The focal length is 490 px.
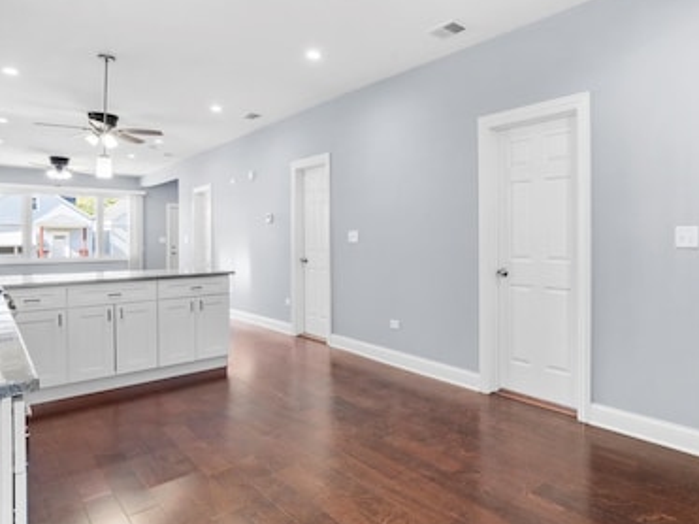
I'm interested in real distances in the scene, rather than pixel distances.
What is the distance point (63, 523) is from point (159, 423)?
115cm

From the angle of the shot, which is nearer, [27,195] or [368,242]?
[368,242]

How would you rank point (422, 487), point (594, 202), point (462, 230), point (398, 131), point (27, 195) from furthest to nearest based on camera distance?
point (27, 195) > point (398, 131) > point (462, 230) > point (594, 202) > point (422, 487)

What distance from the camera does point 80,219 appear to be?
12.2 meters

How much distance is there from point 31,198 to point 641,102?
12.2m

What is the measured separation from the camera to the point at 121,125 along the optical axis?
23.9 ft

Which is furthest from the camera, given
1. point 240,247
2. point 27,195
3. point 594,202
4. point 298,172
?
point 27,195

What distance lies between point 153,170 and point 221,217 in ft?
12.9

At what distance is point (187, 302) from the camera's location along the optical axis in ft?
15.2

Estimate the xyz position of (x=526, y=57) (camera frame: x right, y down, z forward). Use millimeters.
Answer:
(1274, -1470, 3227)

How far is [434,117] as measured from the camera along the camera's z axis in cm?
406

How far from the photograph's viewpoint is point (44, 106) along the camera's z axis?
630 centimetres

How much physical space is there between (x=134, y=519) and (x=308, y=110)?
4550 mm

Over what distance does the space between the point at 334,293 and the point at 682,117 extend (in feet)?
12.6

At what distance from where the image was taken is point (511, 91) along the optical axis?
3.35 metres

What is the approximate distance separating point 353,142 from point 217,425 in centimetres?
296

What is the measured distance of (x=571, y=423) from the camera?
295 cm

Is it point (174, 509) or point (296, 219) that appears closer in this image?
point (174, 509)

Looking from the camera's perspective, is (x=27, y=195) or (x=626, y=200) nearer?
(x=626, y=200)

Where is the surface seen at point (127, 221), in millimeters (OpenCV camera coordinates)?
(-4856, -982, 12413)

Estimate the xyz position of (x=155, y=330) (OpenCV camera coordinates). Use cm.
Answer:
(-153, 55, 451)

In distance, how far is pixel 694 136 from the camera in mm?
2311

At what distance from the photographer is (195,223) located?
934 centimetres
